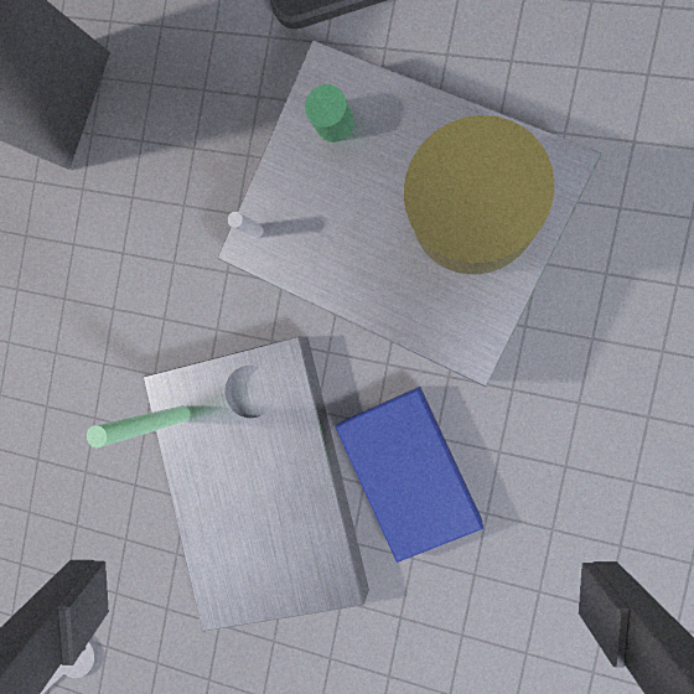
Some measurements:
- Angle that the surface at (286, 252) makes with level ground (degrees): 0
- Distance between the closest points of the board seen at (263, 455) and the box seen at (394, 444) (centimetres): 0.5
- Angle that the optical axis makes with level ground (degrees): 79
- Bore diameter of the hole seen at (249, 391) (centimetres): 2.1
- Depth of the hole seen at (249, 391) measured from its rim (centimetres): 0.7
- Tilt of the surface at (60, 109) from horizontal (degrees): 90
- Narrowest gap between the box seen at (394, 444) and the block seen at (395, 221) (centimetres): 1.2
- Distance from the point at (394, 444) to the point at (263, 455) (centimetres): 5.2
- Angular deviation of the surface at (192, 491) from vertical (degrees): 90
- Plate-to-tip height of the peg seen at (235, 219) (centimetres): 2.1
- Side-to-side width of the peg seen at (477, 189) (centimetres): 4.3
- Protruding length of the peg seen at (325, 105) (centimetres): 1.5
